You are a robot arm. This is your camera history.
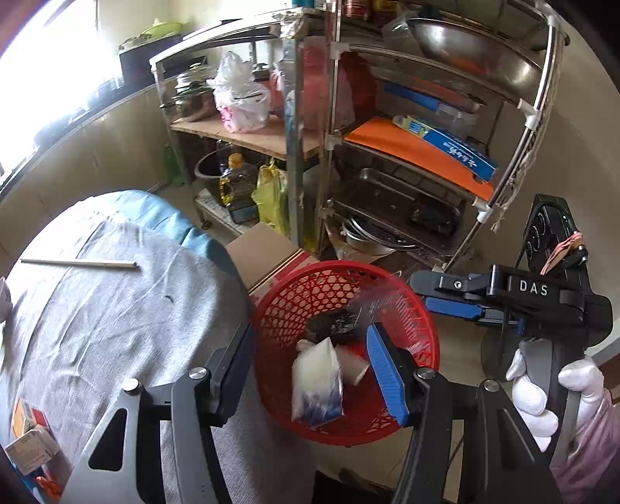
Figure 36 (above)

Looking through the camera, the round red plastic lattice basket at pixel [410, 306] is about 31.1 cm away.
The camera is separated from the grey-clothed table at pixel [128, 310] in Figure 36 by 22.5 cm.
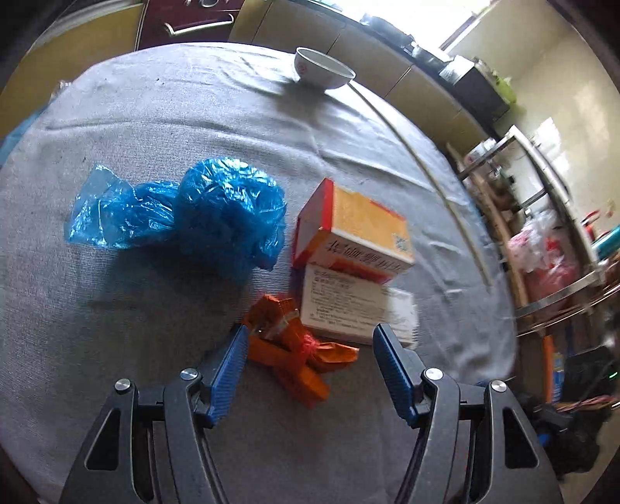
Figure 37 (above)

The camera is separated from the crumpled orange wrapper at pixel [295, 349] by 12.8 cm.
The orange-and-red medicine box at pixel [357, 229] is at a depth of 15.4 cm.
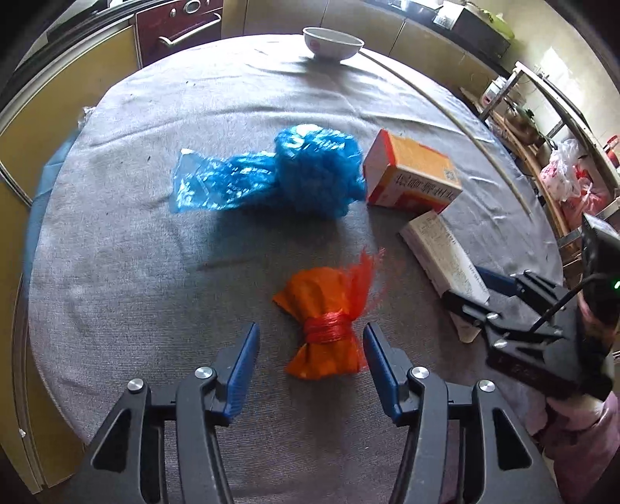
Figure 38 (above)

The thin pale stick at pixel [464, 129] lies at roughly 33.6 cm from the camera.
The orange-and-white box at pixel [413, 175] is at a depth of 16.6 cm.
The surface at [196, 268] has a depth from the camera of 15.4 cm.
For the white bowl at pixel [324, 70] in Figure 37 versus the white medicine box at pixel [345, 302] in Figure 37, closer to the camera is the white medicine box.
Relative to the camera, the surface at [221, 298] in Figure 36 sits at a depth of 22.7 cm.
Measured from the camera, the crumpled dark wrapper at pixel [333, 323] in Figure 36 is 34.1 cm away.
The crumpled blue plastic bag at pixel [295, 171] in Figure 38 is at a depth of 13.7 cm.
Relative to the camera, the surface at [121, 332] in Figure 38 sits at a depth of 12.5 cm.
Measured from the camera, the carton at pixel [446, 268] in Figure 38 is 17.8 cm away.
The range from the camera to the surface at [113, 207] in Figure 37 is 9.9 cm.
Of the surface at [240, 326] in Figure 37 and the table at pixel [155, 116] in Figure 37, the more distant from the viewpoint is the table at pixel [155, 116] in Figure 37.
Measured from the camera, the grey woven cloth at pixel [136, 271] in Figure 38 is 14.2 cm away.
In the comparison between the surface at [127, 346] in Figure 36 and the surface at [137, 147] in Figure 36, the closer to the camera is the surface at [127, 346] in Figure 36.
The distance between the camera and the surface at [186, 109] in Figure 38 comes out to 20.8 cm.
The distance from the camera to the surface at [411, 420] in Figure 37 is 6.2 cm.
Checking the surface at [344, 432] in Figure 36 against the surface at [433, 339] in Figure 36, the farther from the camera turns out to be the surface at [433, 339] in Figure 36.
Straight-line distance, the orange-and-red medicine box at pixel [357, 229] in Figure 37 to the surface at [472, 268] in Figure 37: 29.6 cm.
